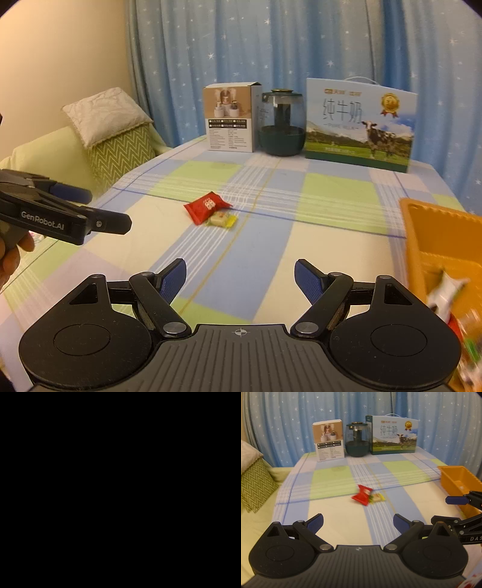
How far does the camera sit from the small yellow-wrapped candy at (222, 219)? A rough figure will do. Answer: roughly 328 millimeters
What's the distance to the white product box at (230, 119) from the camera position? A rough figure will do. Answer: roughly 563 millimeters
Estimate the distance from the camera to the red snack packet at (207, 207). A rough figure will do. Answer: roughly 345 millimeters
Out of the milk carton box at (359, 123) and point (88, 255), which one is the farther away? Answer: the milk carton box at (359, 123)
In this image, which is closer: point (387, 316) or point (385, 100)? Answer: point (387, 316)
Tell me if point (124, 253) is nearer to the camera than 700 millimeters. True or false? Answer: true
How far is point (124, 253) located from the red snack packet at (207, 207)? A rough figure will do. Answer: roughly 144 millimeters
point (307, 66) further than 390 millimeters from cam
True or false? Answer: true
